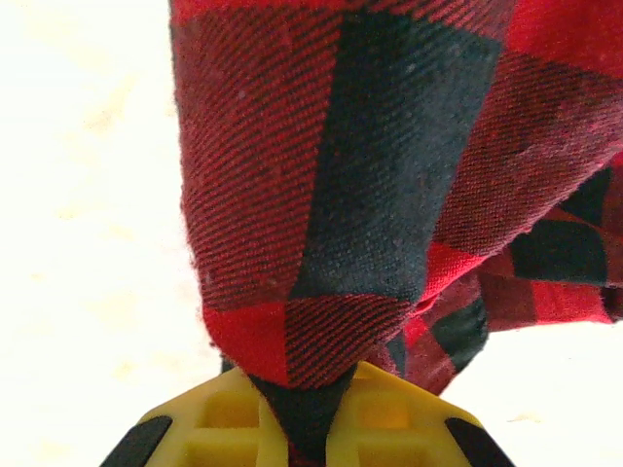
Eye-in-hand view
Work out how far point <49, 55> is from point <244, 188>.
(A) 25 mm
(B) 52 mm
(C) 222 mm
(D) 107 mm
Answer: (C)
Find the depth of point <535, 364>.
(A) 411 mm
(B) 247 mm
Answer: (B)
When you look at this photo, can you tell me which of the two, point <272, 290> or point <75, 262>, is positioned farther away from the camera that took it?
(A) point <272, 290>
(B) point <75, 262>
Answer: (B)
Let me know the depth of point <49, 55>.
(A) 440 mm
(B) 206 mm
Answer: (B)
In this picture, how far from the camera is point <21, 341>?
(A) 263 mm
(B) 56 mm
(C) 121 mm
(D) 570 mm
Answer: (A)
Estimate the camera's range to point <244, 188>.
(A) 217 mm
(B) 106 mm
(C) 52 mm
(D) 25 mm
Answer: (C)
